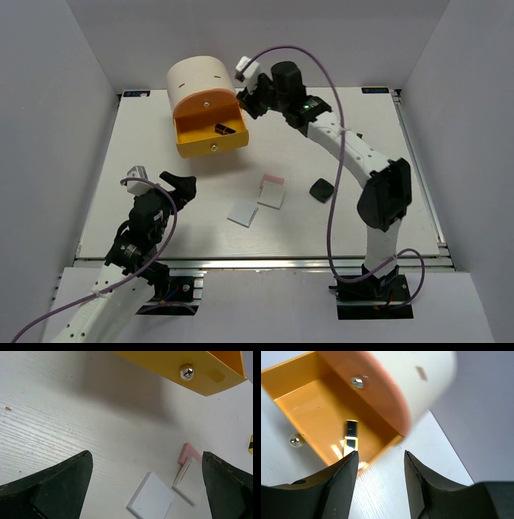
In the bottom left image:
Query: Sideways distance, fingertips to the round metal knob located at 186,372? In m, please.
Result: Approximately 0.049 m right.
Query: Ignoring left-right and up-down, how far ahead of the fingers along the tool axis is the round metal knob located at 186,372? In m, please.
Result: About 0.155 m, forward only.
